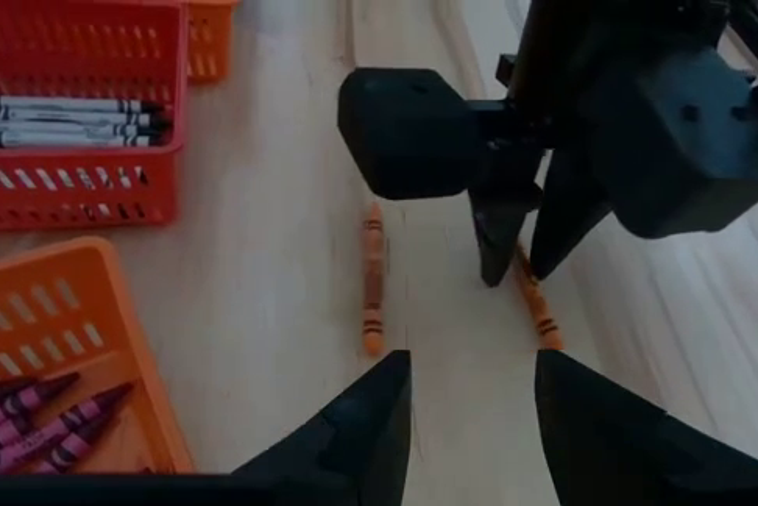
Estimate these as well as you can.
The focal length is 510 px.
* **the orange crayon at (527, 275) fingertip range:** 17 cm
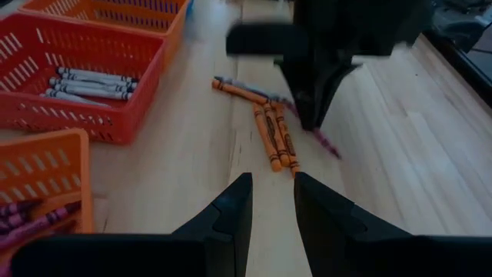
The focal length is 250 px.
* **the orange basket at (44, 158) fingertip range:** 16 cm
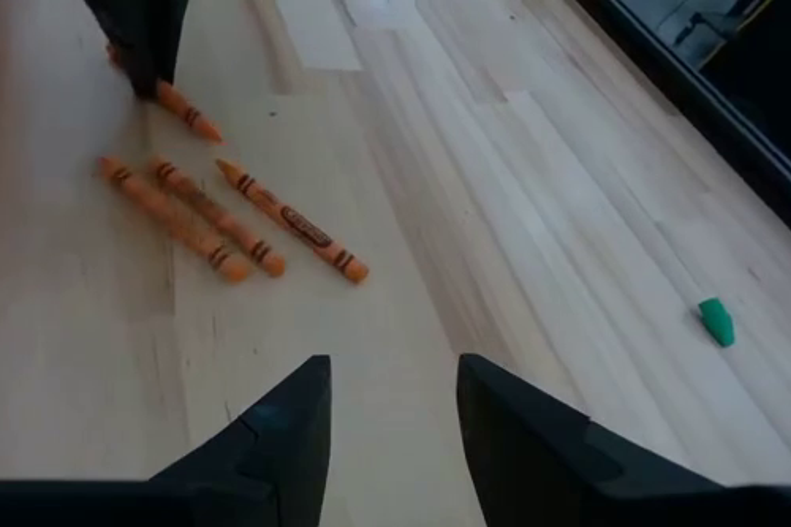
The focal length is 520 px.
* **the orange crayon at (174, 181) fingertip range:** 17 cm
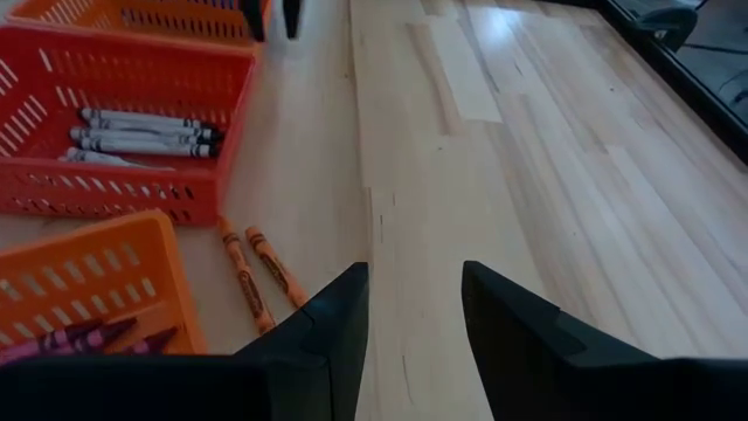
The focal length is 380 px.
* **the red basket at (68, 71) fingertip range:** 28 cm
